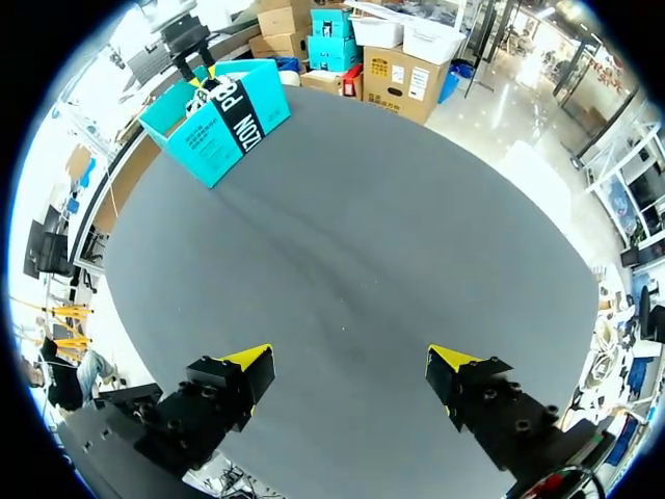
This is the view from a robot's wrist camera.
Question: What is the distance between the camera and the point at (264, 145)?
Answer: 13.8 in

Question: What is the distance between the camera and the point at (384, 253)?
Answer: 11.3 in

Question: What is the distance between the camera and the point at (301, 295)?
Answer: 11.0 in

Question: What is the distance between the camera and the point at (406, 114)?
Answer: 48.8 in

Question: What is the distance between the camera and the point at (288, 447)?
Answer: 8.8 in

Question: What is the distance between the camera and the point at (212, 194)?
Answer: 12.9 in

